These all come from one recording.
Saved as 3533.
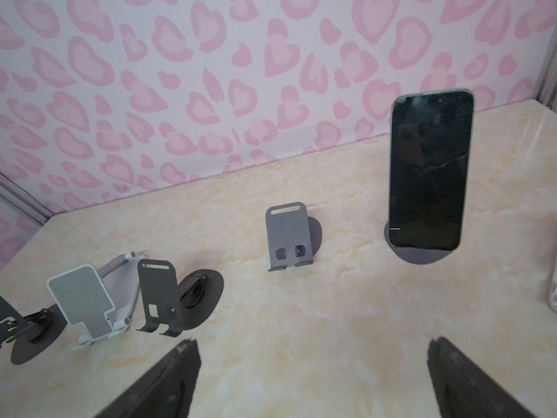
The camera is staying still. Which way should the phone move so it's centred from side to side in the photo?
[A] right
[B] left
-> B
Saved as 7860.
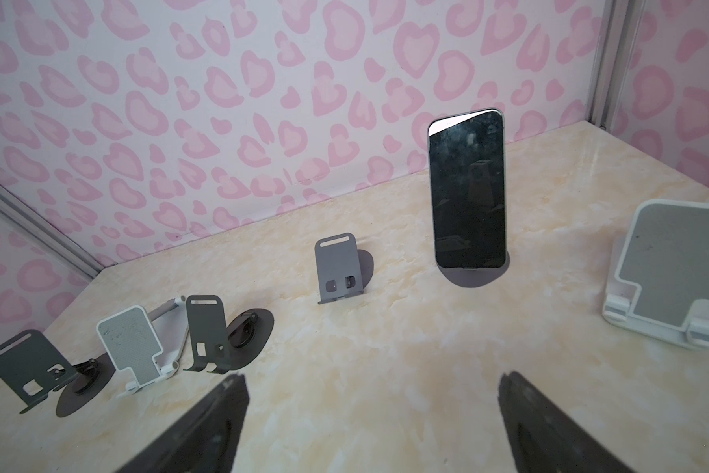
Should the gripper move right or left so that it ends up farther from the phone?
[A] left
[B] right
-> A
